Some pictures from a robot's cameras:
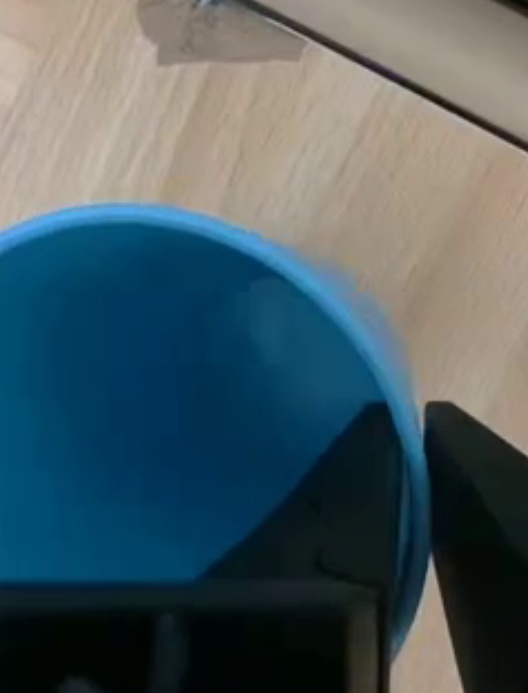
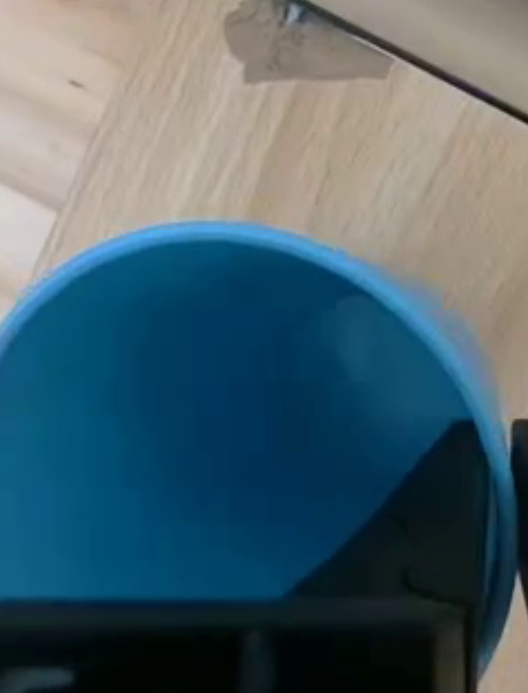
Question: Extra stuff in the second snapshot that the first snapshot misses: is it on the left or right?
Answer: left

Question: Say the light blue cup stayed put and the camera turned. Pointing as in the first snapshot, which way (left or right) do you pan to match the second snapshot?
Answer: left

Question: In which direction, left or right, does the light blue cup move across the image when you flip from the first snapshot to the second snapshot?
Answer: right

